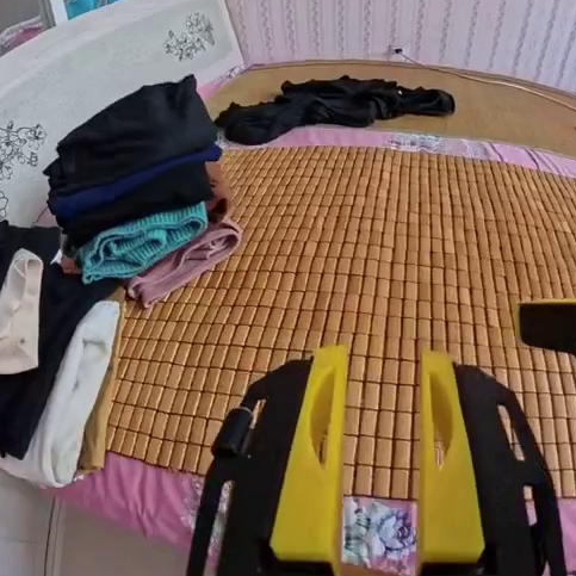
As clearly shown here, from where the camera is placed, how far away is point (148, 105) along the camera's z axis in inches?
21.68

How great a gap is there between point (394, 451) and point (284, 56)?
1952 mm

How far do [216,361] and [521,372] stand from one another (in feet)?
1.544

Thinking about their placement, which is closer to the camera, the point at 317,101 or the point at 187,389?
the point at 187,389

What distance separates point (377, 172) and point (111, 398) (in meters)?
0.733

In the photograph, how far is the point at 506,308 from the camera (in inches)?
18.91

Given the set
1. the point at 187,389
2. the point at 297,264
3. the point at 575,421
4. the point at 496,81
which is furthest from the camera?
the point at 496,81

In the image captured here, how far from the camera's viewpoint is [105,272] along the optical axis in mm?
552

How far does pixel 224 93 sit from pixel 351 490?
61.51 inches

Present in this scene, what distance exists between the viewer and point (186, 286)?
2.122 ft

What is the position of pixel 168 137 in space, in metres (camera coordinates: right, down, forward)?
(-0.211, -0.253, 0.545)

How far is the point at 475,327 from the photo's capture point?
0.467 m

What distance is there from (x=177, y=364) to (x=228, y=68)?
1678mm

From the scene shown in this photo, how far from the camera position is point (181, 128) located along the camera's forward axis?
551 mm

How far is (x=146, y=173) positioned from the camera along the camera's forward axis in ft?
1.812

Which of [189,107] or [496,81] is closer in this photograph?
[189,107]

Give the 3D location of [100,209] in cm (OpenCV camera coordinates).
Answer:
(-31.4, -13.6, 52.7)

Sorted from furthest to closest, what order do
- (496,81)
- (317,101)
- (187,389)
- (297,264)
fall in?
(496,81) > (317,101) > (297,264) > (187,389)

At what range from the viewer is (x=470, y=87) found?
1.176m

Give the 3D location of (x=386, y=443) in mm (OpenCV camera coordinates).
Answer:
(121, 199, 387)

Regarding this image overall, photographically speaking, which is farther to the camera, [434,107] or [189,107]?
[434,107]

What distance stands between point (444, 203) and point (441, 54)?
1.321 metres

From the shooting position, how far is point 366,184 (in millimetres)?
755
